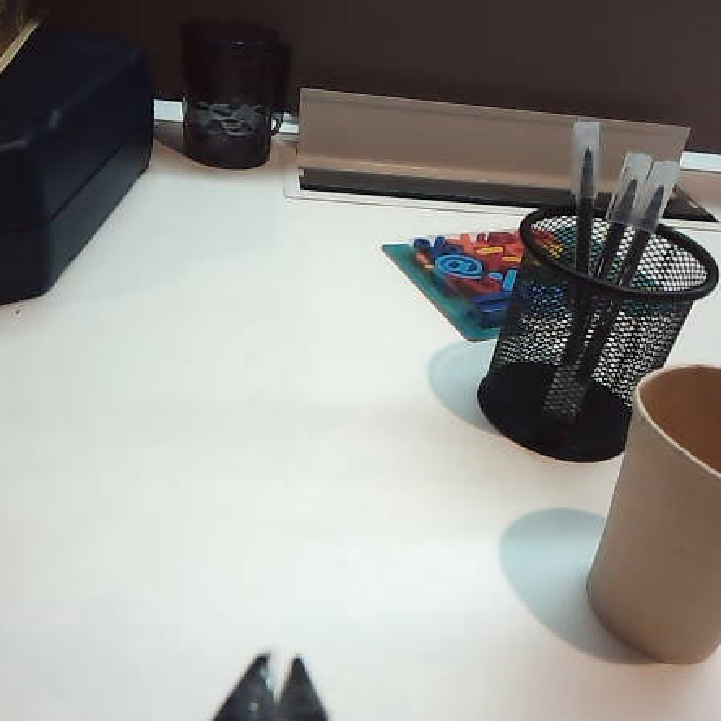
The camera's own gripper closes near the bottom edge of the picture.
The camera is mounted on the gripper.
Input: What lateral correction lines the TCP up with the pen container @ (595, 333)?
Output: right 0.116 meters
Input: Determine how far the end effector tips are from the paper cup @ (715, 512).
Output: 0.180 meters
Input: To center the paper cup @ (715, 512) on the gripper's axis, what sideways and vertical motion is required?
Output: right 0.120 meters / down 0.063 meters
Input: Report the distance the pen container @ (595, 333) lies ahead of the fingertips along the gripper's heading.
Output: 0.235 meters
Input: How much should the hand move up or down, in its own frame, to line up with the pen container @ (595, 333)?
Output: down 0.056 meters
